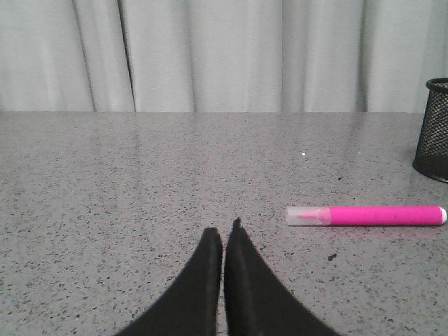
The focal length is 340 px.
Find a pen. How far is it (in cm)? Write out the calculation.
Pixel: (365, 216)
Opposite edges: (366, 205), (366, 225)
Size in the image = 225 - 205 = 20 px
Actual size: about 1.6 cm
Depth = focal length * actual size / size in the image = 340 * 1.6 / 20 = 27.2 cm
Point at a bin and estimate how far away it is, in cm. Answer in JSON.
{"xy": [433, 130], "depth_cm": 36.5}
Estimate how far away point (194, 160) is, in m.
0.415
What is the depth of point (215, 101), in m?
0.630
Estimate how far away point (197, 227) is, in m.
0.286
